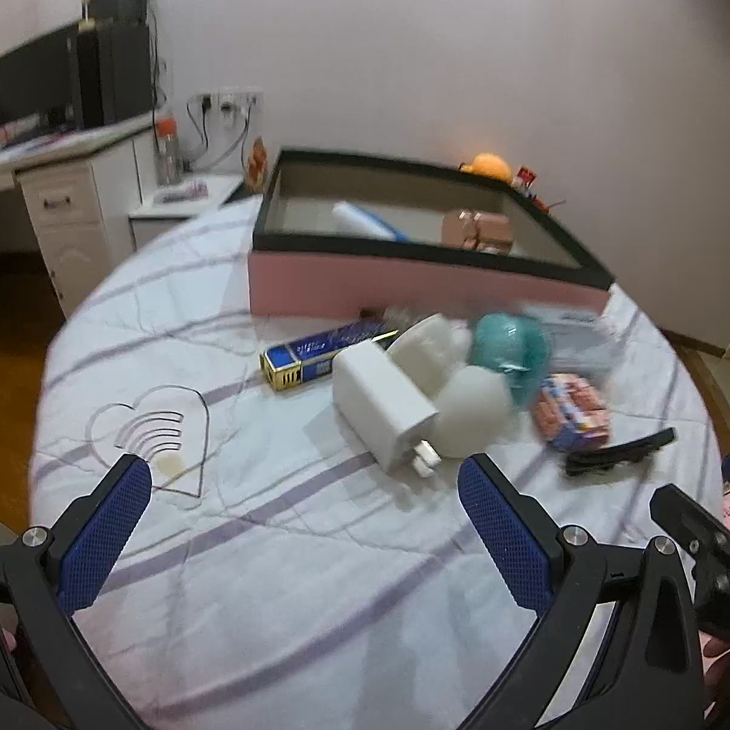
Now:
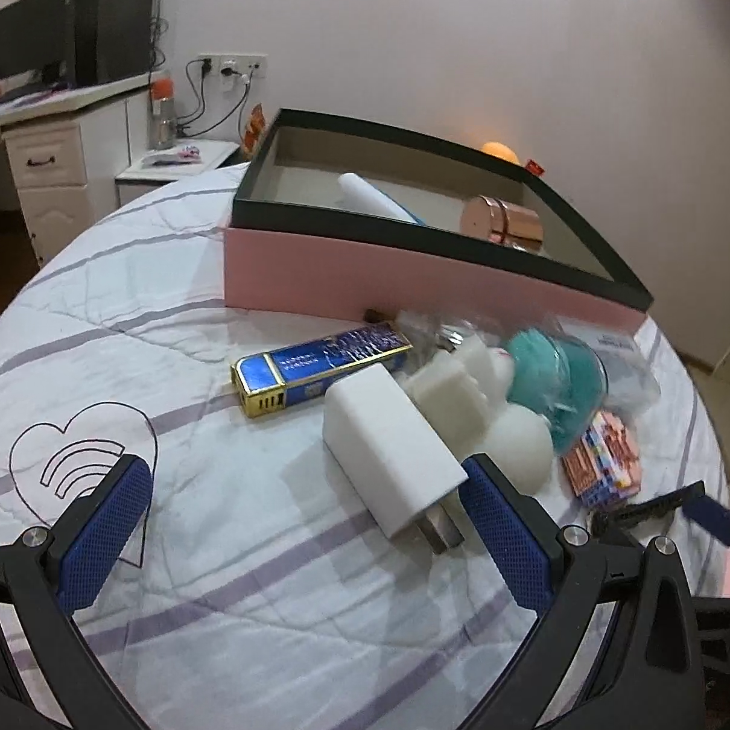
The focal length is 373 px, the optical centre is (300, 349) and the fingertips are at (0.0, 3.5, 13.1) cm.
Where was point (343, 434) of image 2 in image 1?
[345, 392]
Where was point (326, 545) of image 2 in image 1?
[339, 474]
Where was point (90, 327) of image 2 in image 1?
[144, 334]
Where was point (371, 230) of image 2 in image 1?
[358, 247]
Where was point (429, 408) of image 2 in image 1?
[403, 367]
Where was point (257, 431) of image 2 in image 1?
[283, 399]
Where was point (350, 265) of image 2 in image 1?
[345, 275]
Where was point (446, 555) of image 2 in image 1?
[433, 480]
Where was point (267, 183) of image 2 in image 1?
[275, 215]
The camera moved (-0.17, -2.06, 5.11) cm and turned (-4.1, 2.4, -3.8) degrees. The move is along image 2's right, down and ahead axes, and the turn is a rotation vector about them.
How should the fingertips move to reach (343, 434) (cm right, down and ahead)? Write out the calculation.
Match in image 1: (345, 392)
Lens distortion: small
Without the rotation = (345, 392) rotated by (4.1, -2.4, 3.8) degrees = (327, 367)
Parallax in y = 367 - 434 = -67 px
Pixels from centre = 367 - 349 = 18 px
Depth = (focal length * move down - pixels from centre * move ahead) / parallax = (373 * (-2.06) - 18 * 5.11) / (-67) = (-768.38 - 91.98) / (-67) = -860.36 / (-67) = 12.8 cm
Right of the camera = (x - centre x) * depth / focal length = (343 - 300) * 12.8 / 373 = 1.5 cm
Down from the camera = (y - centre y) * depth / focal length = (434 - 349) * 12.8 / 373 = 2.9 cm
Offset = (right, down, depth) - fingertips = (1.5, 2.9, 12.8) - (0.0, 3.5, 13.1) = (1.5, -0.6, -0.3) cm
Between the fingers? yes
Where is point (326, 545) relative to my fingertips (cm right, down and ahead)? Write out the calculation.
Match in image 1: (339, 474)
Lens distortion: too large to triangulate
Depth: about 11.1 cm
Right of the camera: about 0.8 cm
Down from the camera: about 6.5 cm
Offset = (right, down, depth) - fingertips = (0.8, 6.5, 11.1) - (0.0, 3.5, 13.1) = (0.8, 3.0, -2.0) cm
Between the fingers? no
